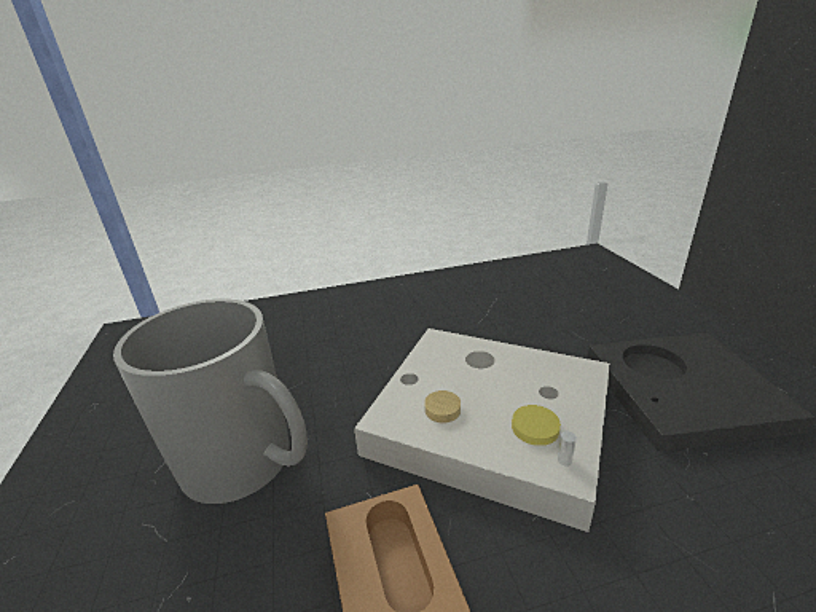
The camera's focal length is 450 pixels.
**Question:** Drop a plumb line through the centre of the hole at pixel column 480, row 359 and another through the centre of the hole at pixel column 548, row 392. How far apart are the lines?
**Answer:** 2.7 inches

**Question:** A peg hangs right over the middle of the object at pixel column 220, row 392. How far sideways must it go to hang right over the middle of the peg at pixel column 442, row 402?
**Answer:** 6.7 inches

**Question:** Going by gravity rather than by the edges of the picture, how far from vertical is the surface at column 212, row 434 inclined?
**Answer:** 2 degrees

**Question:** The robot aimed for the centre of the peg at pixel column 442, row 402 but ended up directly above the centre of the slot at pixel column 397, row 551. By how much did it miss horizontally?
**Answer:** 4.4 inches

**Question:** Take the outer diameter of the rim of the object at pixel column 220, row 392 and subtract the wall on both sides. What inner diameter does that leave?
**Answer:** 3.3 inches

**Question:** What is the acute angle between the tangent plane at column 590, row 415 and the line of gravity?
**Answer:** 90 degrees

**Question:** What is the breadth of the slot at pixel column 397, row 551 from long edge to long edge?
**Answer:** 1.1 inches

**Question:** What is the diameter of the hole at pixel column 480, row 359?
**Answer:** 1.0 inches

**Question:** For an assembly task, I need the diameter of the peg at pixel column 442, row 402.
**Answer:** 1.1 inches

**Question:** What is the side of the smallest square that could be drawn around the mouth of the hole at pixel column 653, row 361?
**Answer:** 2.1 inches

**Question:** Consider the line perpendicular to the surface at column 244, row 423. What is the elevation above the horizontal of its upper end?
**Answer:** 2 degrees

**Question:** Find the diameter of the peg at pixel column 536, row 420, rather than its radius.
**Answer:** 1.3 inches

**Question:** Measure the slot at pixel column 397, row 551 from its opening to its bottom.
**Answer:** 0.8 inches

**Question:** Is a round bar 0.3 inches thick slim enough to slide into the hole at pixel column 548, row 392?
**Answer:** yes

